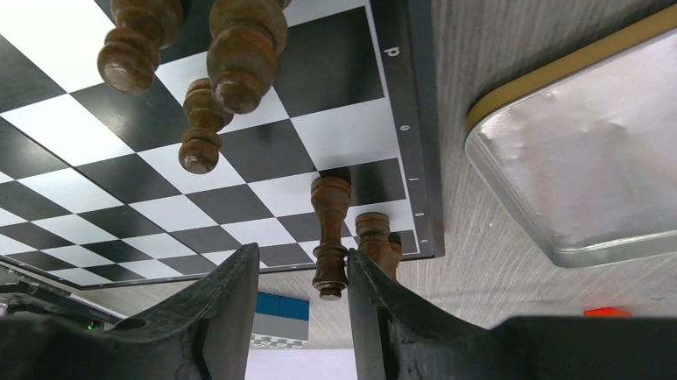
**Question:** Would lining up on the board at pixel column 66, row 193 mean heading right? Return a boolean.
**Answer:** false

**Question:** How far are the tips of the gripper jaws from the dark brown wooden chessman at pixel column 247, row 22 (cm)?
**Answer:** That's about 9.7 cm.

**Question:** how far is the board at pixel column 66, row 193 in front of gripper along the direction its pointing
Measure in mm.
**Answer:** 33 mm.

